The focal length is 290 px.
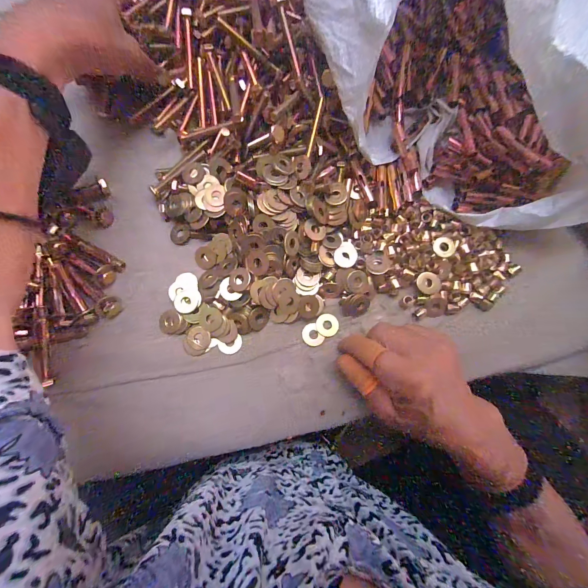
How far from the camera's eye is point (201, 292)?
26.5cm

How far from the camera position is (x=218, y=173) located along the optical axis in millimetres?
265

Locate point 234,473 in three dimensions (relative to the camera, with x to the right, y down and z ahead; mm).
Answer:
(-56, 167, 266)

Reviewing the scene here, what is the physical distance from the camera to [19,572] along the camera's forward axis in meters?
0.093

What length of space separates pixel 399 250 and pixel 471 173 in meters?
0.098

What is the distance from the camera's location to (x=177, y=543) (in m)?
0.151

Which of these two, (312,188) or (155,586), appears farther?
(312,188)

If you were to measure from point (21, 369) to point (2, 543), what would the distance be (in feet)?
0.235

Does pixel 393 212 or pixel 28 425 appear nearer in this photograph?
pixel 28 425

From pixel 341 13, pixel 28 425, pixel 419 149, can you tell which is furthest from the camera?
pixel 419 149

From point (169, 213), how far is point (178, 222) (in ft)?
0.035

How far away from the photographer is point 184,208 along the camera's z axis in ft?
0.880

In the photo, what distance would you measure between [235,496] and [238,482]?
19 mm

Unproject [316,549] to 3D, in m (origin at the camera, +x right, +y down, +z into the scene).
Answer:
(0.014, 0.159, 0.178)

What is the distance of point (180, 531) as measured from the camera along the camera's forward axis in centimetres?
16.1

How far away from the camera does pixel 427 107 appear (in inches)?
11.01

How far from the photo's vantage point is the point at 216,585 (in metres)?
0.157

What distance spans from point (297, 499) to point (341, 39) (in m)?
0.364

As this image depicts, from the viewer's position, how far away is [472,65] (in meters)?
0.271

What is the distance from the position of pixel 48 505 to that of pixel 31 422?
0.112ft

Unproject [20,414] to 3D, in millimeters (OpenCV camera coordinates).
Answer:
(-117, 51, 122)

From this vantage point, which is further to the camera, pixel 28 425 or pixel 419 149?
pixel 419 149

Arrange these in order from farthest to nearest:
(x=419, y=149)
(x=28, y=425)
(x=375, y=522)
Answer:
(x=419, y=149)
(x=375, y=522)
(x=28, y=425)
